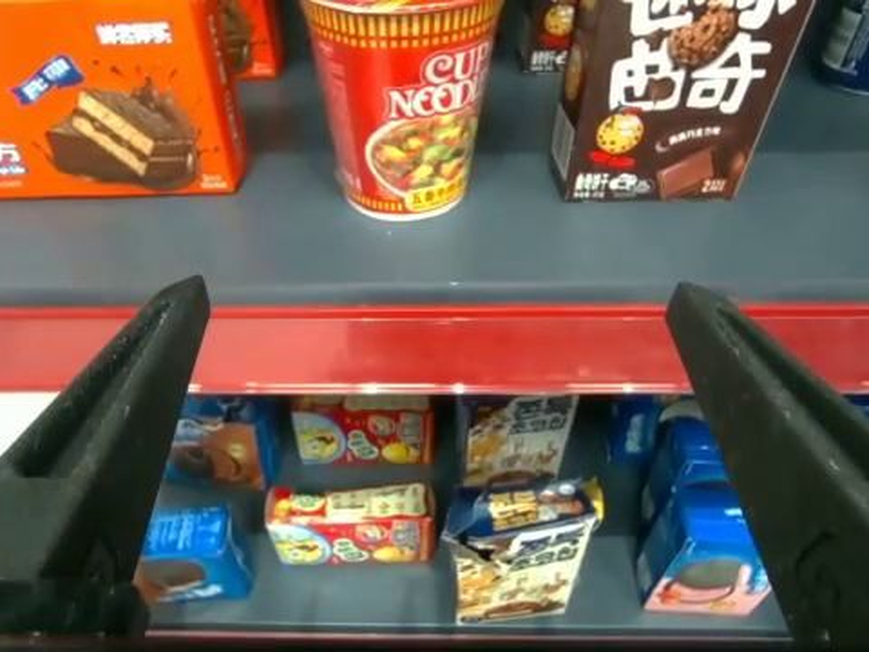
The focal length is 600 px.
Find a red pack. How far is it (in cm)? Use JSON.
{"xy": [357, 526], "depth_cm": 56.4}
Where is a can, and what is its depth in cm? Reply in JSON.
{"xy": [401, 47], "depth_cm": 23.4}
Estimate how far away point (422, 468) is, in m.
0.690
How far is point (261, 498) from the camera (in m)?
0.667
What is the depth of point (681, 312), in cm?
11.6
